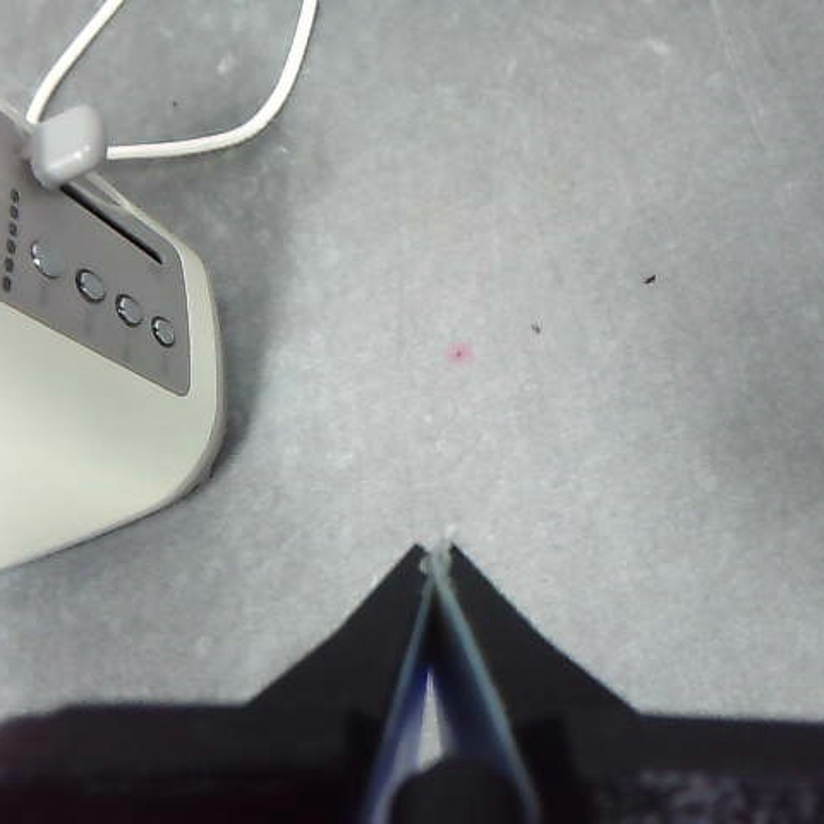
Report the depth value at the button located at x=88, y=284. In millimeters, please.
297 mm.
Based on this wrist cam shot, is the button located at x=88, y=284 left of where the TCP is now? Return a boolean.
true
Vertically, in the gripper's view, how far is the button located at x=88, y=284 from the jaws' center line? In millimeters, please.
Shift 10 mm up to line up.
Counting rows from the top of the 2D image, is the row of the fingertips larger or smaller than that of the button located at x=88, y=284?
The row number is larger for the fingertips.
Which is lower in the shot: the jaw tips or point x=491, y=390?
The jaw tips are lower in the shot.
